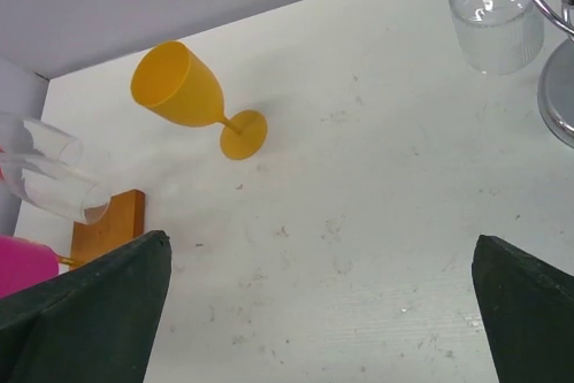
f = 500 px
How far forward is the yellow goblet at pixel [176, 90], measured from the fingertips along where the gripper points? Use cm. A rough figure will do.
33

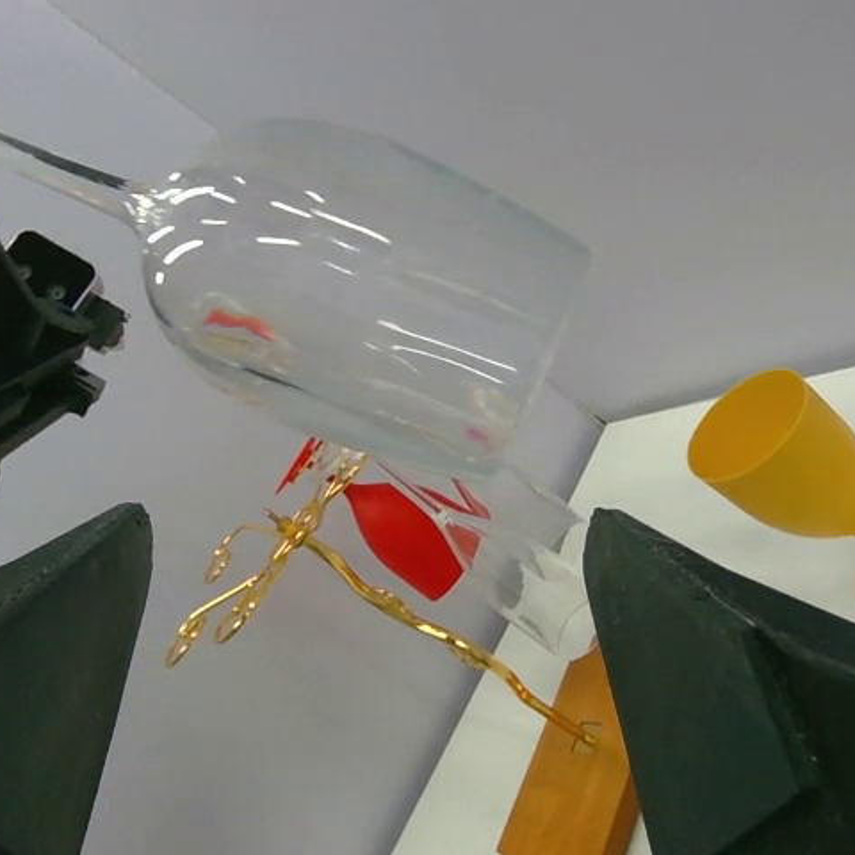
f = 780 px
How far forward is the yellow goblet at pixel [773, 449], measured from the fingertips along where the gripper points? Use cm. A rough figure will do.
18

